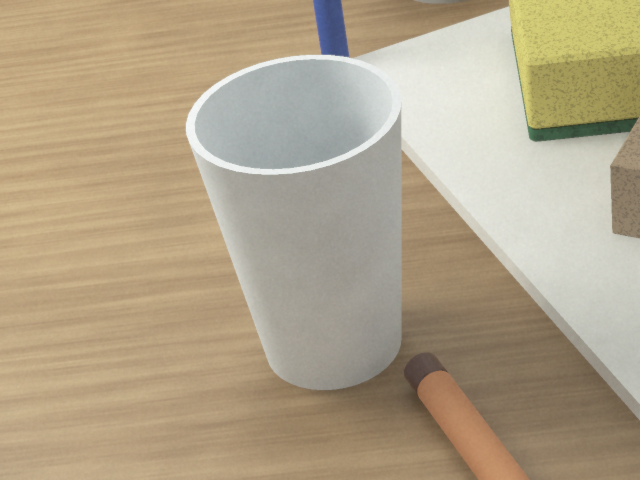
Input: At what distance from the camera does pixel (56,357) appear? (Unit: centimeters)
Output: 61.6 cm or so.
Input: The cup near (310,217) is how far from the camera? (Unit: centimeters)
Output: I'd estimate 52.1 cm.
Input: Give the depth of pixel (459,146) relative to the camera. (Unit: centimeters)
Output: Estimated at 67.9 cm.
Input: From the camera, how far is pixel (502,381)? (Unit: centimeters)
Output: 57.0 cm, roughly.
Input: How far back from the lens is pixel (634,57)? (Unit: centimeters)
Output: 64.7 cm.
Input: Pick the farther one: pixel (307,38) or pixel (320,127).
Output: It's pixel (307,38).
